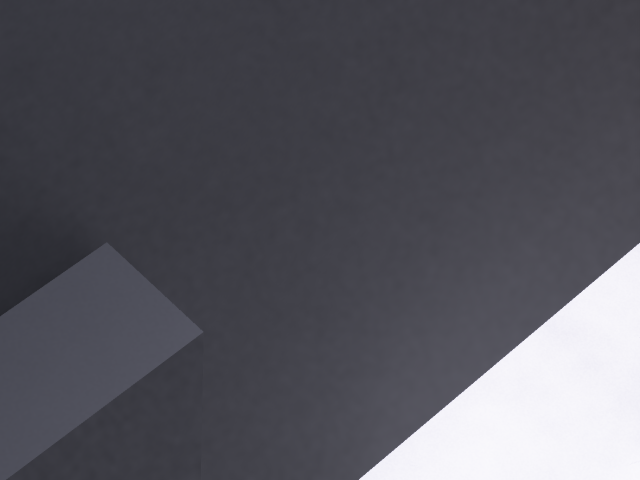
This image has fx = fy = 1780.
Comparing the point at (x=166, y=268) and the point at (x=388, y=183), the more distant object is the point at (x=388, y=183).
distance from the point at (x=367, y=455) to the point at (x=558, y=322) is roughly 172 millimetres
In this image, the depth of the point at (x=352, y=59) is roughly 337 millimetres.
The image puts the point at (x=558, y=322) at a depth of 646 millimetres.
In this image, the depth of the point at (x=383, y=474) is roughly 604 millimetres.
